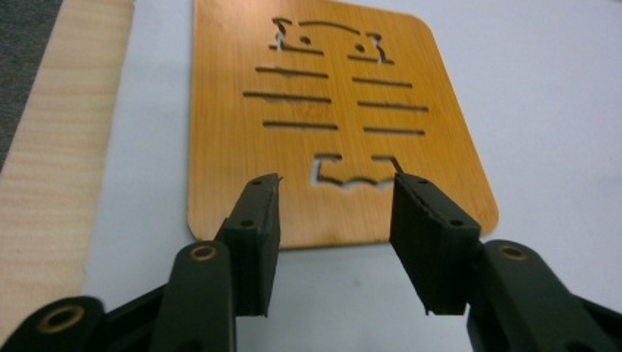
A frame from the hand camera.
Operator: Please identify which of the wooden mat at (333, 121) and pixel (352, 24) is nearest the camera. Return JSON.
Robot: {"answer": "wooden mat at (333, 121)"}
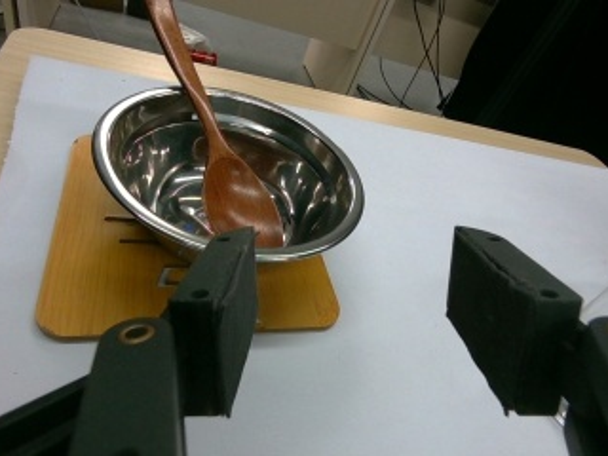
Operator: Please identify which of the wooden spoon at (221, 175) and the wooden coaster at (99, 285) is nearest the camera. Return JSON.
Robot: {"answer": "wooden coaster"}
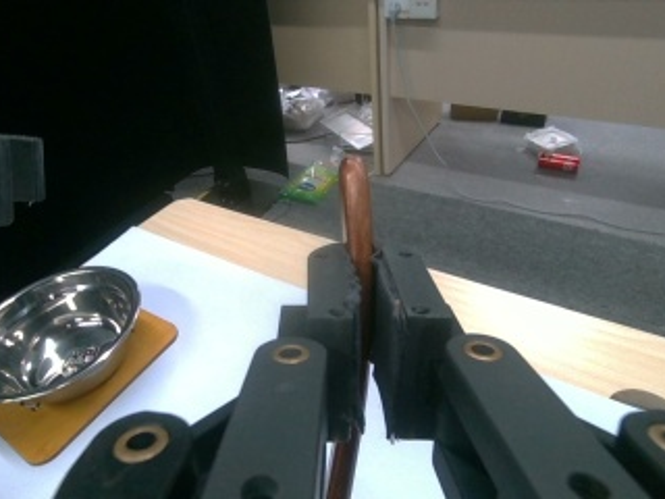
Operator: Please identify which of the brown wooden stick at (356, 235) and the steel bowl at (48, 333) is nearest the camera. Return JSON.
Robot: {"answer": "brown wooden stick"}
